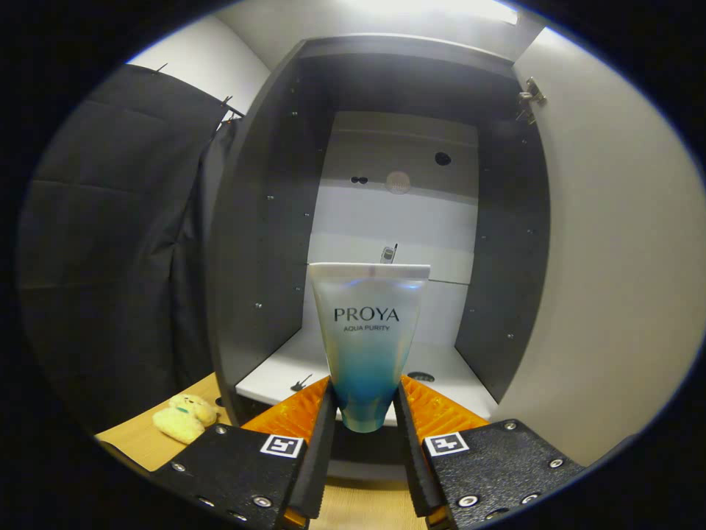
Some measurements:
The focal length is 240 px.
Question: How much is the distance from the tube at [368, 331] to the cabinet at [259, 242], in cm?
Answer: ~24.2 centimeters

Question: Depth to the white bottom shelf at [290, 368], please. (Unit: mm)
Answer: Maybe 312 millimeters.

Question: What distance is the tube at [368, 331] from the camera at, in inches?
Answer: Approximately 3.6 inches.

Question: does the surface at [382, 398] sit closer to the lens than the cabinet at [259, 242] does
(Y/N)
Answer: Y

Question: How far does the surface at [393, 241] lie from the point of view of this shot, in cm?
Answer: I'd estimate 45.9 centimeters.

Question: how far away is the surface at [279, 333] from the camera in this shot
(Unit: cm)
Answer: 37.4 centimeters, roughly.

